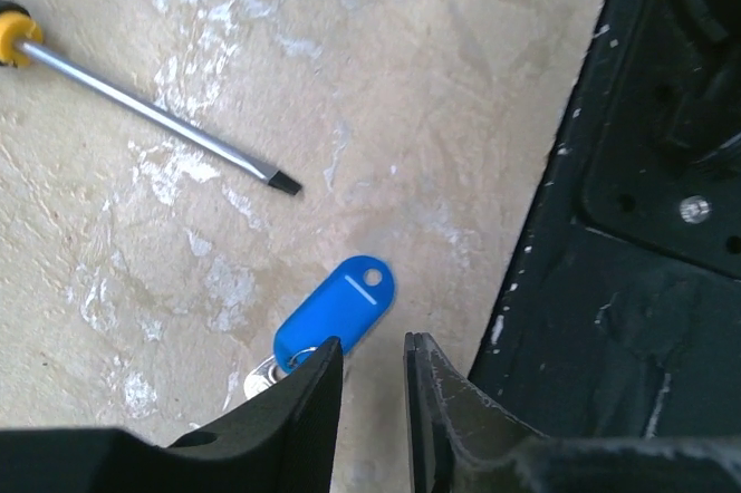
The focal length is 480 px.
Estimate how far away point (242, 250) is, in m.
0.164
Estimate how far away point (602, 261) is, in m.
0.167
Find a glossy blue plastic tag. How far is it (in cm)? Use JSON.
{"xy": [340, 310], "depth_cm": 16.1}
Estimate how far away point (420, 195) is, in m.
0.168
